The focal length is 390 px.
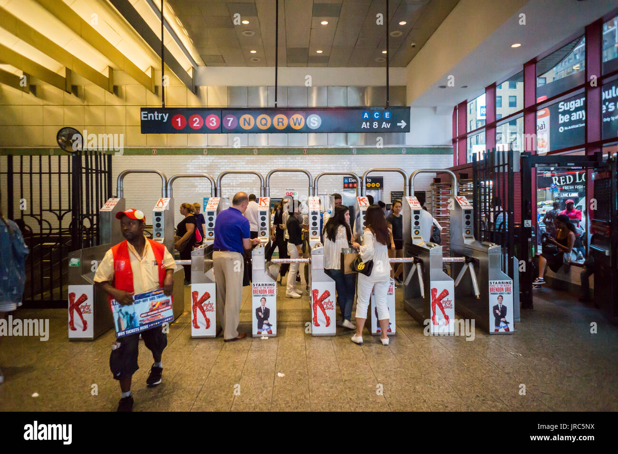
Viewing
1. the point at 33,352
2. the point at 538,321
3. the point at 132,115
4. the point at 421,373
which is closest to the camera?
the point at 421,373

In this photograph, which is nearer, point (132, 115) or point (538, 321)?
point (538, 321)

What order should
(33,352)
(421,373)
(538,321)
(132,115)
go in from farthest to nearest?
1. (132,115)
2. (538,321)
3. (33,352)
4. (421,373)

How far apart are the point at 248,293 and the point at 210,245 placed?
7.06 feet

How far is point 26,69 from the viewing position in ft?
25.2

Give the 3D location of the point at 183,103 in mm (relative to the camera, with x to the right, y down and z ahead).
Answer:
(-3303, -3253, 10195)

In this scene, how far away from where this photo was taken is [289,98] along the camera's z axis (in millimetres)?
10523

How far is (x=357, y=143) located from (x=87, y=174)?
6.77 metres

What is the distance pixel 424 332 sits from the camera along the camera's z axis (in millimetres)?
4789

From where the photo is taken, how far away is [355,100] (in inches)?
414

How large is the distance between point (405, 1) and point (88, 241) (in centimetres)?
690

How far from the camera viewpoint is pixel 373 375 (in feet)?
11.7

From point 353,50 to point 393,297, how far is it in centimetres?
679

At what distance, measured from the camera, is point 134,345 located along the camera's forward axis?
2941mm

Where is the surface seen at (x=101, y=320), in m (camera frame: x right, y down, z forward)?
(-2.58, 1.17, 4.84)

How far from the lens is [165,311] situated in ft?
10.0

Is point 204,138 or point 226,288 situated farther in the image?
point 204,138

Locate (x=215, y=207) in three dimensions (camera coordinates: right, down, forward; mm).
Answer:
(-1349, -285, 5605)

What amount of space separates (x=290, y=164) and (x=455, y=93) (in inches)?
175

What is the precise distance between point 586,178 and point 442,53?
367cm

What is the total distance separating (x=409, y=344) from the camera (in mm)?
4438

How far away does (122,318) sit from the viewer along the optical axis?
2.83 meters

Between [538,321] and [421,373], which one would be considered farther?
[538,321]
